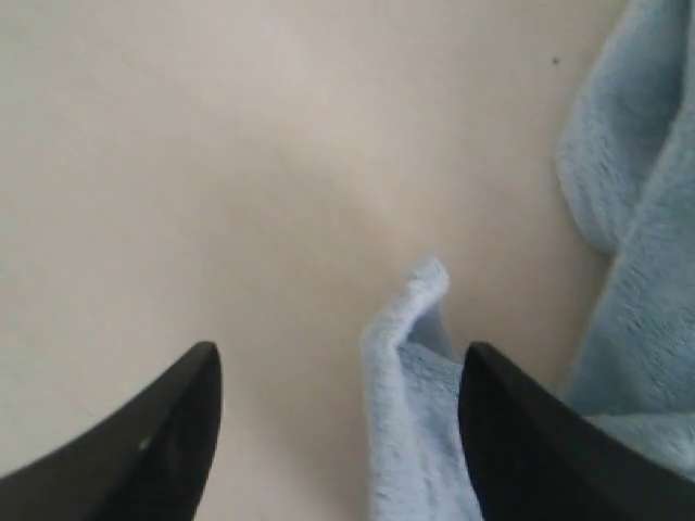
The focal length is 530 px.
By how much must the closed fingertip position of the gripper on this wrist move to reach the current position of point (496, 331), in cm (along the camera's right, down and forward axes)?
(6.1, 0.6, 9.6)

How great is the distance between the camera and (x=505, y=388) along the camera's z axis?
3.75 inches

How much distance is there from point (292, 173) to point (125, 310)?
108 millimetres

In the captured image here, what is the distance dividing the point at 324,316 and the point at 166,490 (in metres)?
0.15

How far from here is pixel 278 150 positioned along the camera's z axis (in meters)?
0.25

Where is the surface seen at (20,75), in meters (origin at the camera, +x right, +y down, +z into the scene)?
(-0.184, -0.091, 0.304)

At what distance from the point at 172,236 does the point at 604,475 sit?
22.9 centimetres

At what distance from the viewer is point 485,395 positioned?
0.10 m

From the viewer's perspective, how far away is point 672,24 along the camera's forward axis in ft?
0.68

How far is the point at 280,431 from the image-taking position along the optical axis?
23.5 centimetres

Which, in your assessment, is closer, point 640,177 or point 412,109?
point 640,177

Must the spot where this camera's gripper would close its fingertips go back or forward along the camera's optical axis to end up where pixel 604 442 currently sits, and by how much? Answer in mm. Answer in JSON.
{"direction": "back", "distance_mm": 40}

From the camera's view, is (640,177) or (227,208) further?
(227,208)

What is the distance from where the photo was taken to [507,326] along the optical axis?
0.706 ft

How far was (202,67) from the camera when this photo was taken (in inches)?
10.66

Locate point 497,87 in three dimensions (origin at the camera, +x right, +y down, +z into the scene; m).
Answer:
(0.065, -0.064, 0.229)

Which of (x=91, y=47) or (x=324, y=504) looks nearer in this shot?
(x=324, y=504)

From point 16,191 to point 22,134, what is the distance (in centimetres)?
3.2

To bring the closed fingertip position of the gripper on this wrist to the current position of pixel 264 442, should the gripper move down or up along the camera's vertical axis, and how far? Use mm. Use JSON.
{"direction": "down", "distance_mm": 58}

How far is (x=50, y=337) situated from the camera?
275 millimetres

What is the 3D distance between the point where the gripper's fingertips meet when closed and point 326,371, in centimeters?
11.6

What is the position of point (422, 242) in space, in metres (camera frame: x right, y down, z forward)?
(0.033, 0.002, 0.229)

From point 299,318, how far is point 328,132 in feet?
0.28

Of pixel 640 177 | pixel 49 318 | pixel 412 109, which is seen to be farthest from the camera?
pixel 49 318

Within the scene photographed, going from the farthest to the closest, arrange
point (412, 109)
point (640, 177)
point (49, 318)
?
point (49, 318) → point (412, 109) → point (640, 177)

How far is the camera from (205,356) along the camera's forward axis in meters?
0.10

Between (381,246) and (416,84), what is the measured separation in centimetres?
7.4
